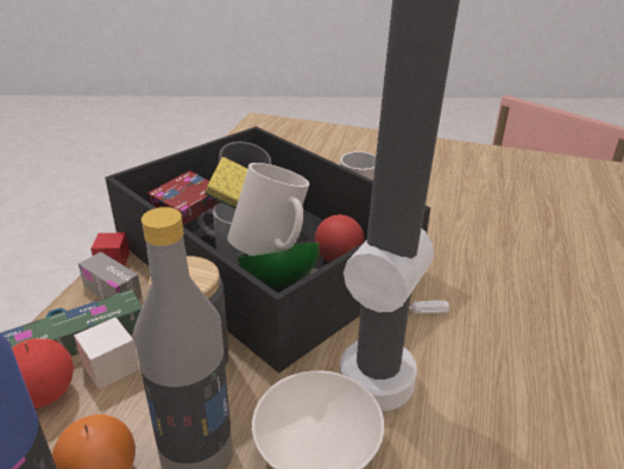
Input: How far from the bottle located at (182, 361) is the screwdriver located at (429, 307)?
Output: The distance separating the screwdriver located at (429, 307) and the bottle located at (182, 361) is roughly 0.42 metres.
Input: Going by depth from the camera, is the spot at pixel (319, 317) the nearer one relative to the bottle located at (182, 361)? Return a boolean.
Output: false
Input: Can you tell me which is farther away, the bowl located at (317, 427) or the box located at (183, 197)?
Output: Between the bowl located at (317, 427) and the box located at (183, 197), the one lying at greater depth is the box.
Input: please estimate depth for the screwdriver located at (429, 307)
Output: The distance from the camera to the screwdriver located at (429, 307) is 0.80 metres.
